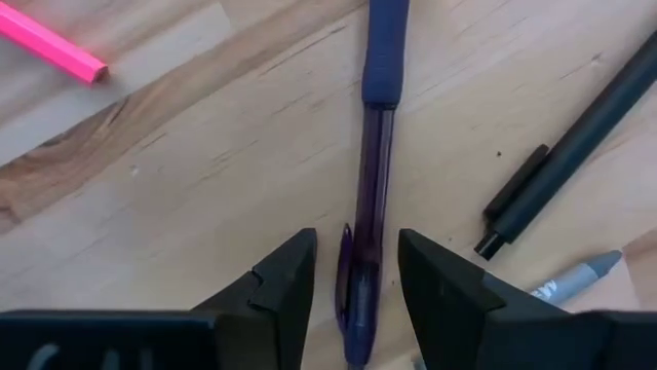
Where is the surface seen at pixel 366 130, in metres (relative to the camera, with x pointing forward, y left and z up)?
(0.093, -0.010, 0.016)

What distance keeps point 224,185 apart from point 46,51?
52mm

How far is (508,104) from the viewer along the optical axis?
98mm

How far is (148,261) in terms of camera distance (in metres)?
0.10

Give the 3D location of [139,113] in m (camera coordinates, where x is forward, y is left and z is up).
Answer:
(0.087, 0.051, 0.020)

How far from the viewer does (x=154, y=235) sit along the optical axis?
0.311 feet

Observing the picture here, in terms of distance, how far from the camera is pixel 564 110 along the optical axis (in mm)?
100

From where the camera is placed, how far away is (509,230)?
0.330 ft

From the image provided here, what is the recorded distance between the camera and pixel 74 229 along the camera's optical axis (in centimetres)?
9.2

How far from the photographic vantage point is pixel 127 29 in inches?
3.24

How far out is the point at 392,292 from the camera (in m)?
0.11

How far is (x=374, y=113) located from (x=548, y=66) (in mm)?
54

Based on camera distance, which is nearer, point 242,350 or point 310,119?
point 242,350

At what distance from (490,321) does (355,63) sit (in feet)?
0.23

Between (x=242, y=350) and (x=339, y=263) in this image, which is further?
(x=339, y=263)

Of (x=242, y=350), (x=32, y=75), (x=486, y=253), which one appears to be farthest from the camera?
(x=486, y=253)

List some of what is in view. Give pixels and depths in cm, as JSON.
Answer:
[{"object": "grey crayon", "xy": [580, 278], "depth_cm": 11.1}, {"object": "black pen", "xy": [575, 145], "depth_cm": 9.8}, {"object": "purple pen", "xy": [372, 185], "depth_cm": 9.4}]

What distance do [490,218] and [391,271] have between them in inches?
1.38
